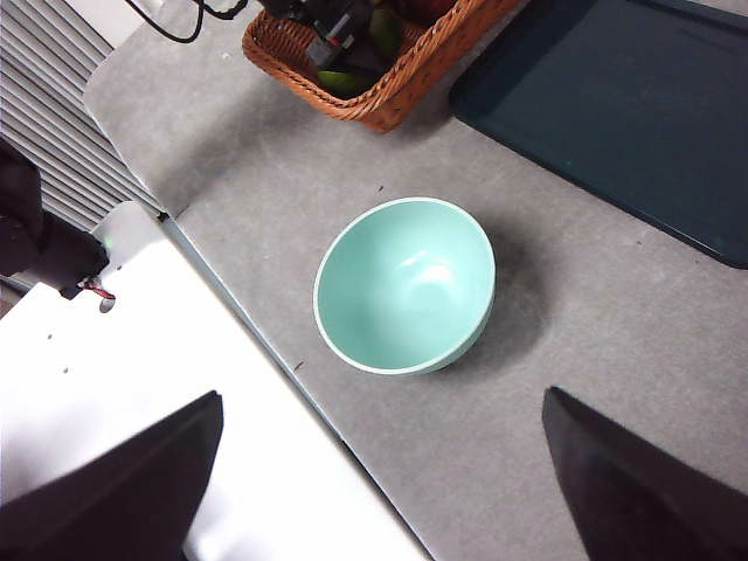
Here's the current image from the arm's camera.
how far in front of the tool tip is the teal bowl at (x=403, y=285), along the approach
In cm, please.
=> It's 24.7 cm.
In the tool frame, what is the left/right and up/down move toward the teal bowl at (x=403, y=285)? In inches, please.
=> You'd move 0.6 in to the right and 2.7 in down.
